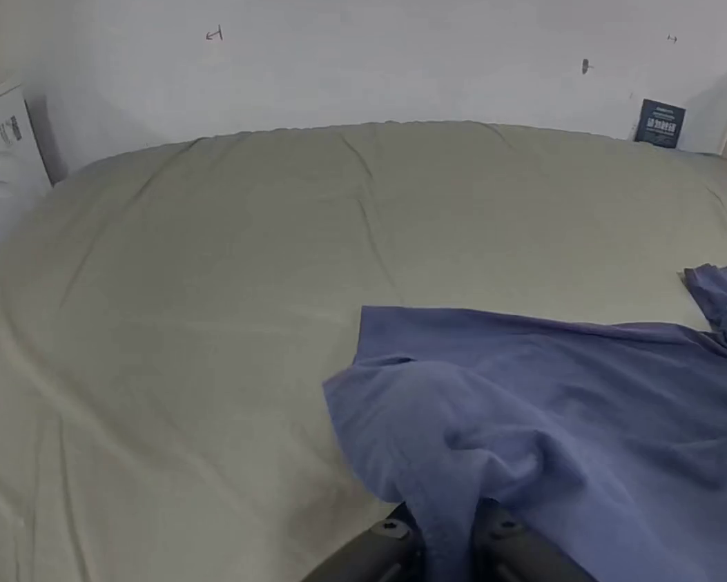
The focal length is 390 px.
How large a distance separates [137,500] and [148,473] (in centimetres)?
2.5

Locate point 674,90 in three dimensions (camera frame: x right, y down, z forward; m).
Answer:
(0.901, -0.667, 0.847)

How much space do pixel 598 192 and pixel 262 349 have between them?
599mm

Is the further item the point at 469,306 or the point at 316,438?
the point at 469,306

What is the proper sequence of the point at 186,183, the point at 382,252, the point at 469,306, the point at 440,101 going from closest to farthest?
1. the point at 469,306
2. the point at 382,252
3. the point at 186,183
4. the point at 440,101

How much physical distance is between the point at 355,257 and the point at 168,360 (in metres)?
0.236

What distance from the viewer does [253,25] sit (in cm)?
86.8

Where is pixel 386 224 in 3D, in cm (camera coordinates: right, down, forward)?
(2.9, -8.8, 51.8)

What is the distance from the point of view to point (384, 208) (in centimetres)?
55.4

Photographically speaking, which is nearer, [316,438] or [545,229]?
[316,438]

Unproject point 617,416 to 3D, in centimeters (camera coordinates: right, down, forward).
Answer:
(19.9, 9.9, 25.4)

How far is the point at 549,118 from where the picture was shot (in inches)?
38.49

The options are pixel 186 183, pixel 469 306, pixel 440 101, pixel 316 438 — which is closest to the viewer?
pixel 316 438

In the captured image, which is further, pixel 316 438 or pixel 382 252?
pixel 382 252

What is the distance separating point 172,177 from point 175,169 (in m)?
0.051

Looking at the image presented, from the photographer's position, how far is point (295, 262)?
0.467 m

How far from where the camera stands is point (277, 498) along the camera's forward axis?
259 mm

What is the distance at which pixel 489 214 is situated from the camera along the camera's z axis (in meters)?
0.529

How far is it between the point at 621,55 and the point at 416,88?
1.967 ft

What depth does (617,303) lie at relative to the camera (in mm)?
377

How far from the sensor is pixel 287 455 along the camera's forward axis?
0.933 feet

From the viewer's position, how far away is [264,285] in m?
0.438

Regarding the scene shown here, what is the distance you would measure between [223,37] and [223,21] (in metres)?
0.046
